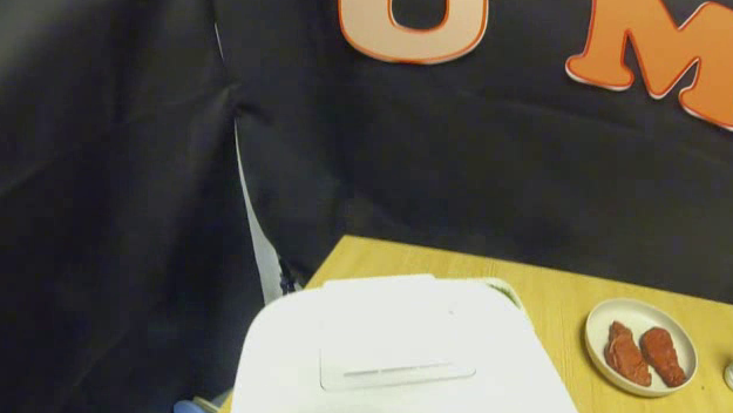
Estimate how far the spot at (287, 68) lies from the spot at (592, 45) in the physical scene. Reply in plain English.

The vector from the spot at (592, 45) to the spot at (287, 68) has a length of 60.1 cm.

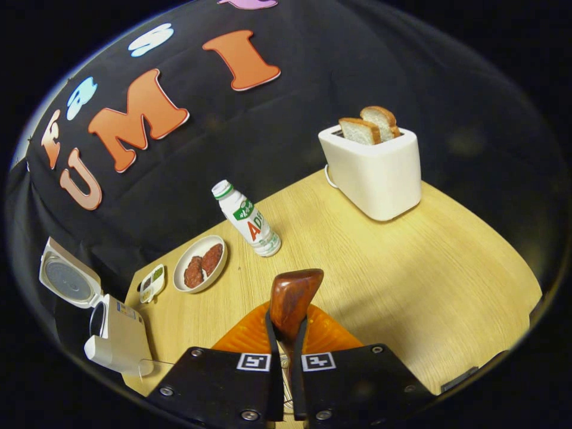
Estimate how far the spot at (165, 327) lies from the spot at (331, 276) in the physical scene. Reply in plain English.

The vector from the spot at (331, 276) to the spot at (165, 327) has a length of 45.2 cm.

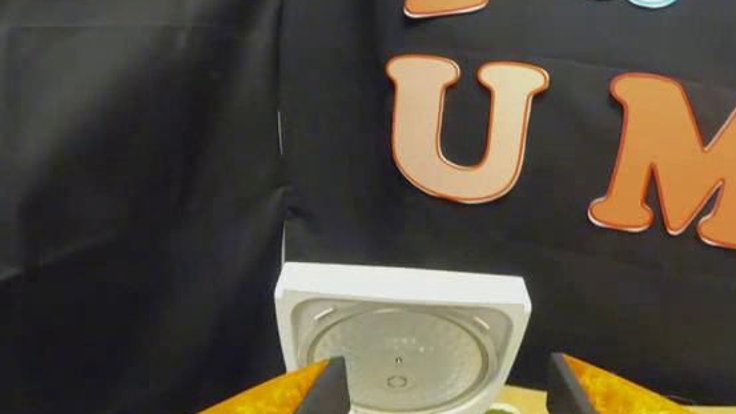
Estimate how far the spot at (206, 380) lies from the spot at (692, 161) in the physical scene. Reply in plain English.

The vector from the spot at (692, 161) to the spot at (206, 380) has a length of 111.7 cm.

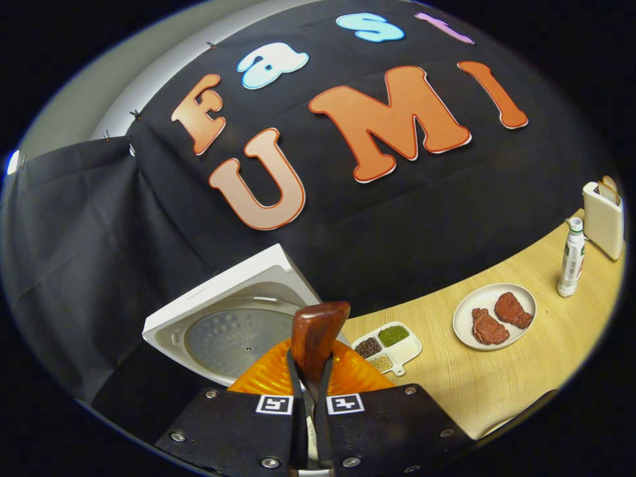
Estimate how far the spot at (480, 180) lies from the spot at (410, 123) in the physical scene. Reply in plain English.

The vector from the spot at (410, 123) to the spot at (480, 180) has a length of 26.6 cm.

